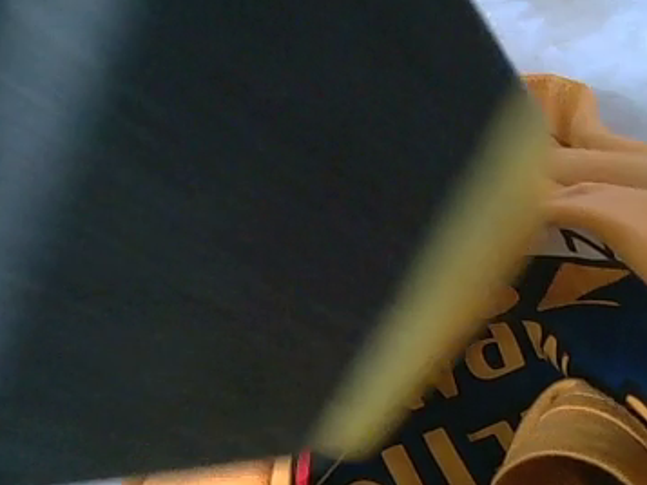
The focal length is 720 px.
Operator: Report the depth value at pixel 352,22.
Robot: Pixel 352,22 sits about 44 millimeters away.
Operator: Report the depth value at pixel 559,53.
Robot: Pixel 559,53 sits about 343 millimeters away.
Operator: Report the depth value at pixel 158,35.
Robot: Pixel 158,35 sits about 41 millimeters away.
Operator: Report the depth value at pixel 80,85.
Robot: Pixel 80,85 sits about 41 millimeters away.
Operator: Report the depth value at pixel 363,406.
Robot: Pixel 363,406 sits about 59 millimeters away.
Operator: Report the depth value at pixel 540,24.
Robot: Pixel 540,24 sits about 362 millimeters away.
